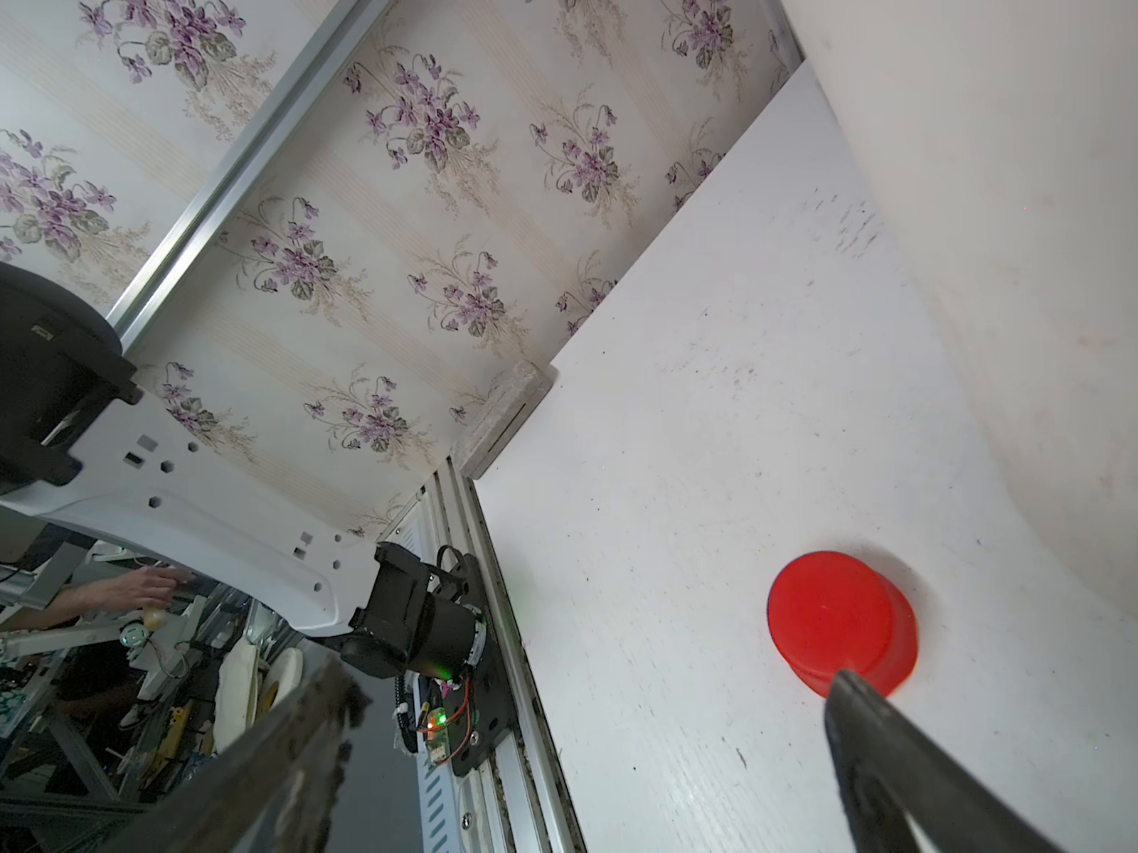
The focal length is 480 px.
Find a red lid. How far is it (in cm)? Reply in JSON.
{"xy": [843, 623], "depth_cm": 24.8}
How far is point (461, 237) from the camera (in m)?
0.617
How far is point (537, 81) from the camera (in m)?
0.576
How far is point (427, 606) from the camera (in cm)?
42.2
